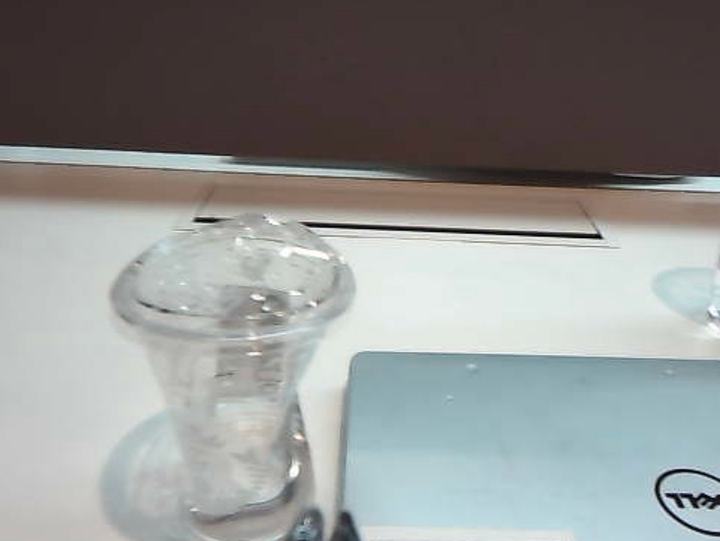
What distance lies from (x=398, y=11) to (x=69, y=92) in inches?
13.44

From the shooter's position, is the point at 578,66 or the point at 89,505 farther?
the point at 578,66

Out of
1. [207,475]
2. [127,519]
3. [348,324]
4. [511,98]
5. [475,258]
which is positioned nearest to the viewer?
[207,475]

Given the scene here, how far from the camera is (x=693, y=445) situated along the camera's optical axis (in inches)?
13.29

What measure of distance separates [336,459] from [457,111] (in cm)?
44.8

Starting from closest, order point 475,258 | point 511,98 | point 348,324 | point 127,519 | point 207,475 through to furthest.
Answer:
point 207,475
point 127,519
point 348,324
point 475,258
point 511,98

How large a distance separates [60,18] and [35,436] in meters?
0.460

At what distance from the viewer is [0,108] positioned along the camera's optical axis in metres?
0.715

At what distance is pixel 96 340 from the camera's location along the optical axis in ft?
1.471

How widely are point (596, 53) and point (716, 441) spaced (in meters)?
0.443

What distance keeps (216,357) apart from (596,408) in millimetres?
221

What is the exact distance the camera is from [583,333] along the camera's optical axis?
469 mm

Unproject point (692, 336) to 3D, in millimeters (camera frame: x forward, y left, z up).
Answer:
(468, -233, -46)

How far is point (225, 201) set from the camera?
667mm

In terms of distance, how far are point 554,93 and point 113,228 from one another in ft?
1.459

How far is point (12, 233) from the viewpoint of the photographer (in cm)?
59.0

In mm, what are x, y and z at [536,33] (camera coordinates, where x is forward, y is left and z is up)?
(655, -172, 231)

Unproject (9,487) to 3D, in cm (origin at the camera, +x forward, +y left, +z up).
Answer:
(33.3, 16.5, -10.3)

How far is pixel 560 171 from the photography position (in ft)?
2.383

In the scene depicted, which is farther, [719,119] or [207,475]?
[719,119]

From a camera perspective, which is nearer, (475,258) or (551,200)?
(475,258)

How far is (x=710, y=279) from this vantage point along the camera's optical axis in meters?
0.548

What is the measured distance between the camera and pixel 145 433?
1.211ft
